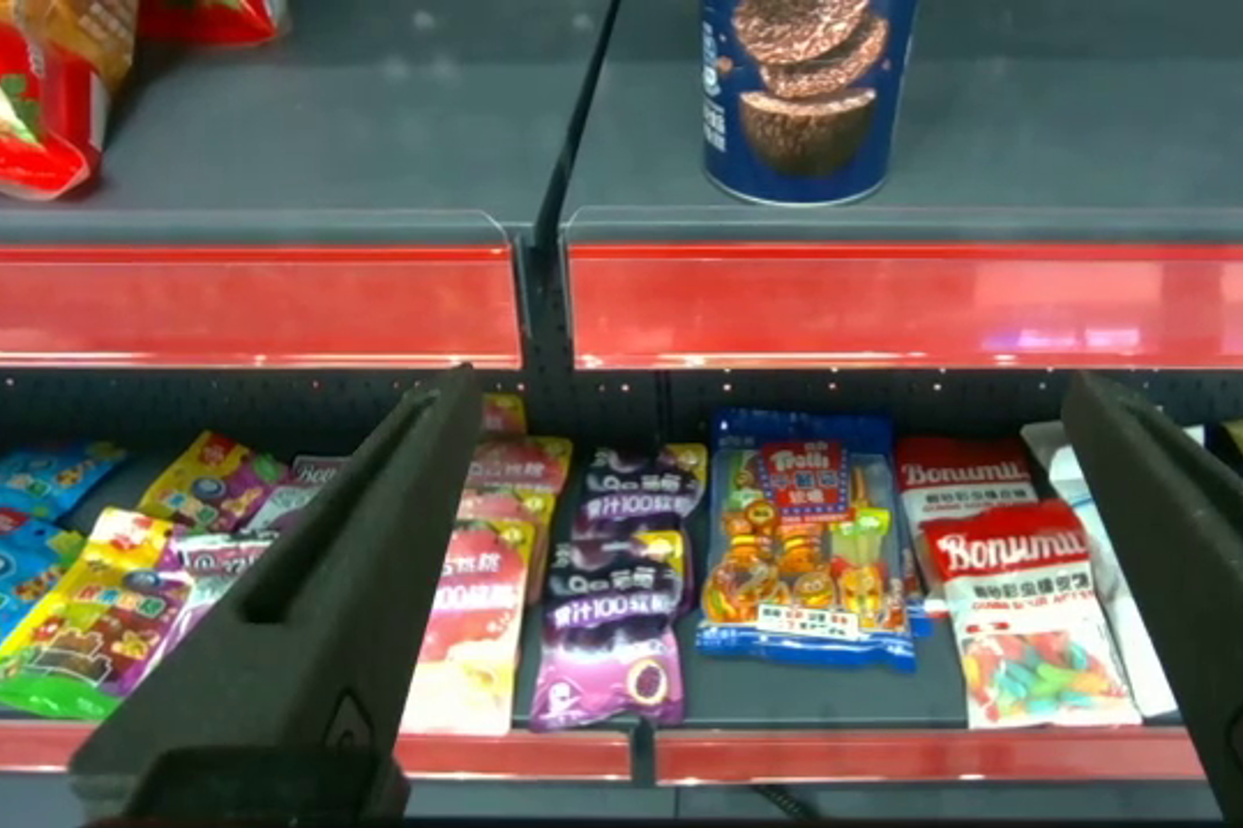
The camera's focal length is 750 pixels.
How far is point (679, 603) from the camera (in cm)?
57.3
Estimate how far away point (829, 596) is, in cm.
56.5
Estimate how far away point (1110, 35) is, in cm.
35.9
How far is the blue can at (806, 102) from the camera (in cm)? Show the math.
Real span ≈ 6.7 cm
Edges: (704, 102), (895, 102)
Apparent span = 895 − 704 = 191 px
Depth = focal length × real span ÷ apparent span = 750 × 6.7 ÷ 191 = 26.3 cm
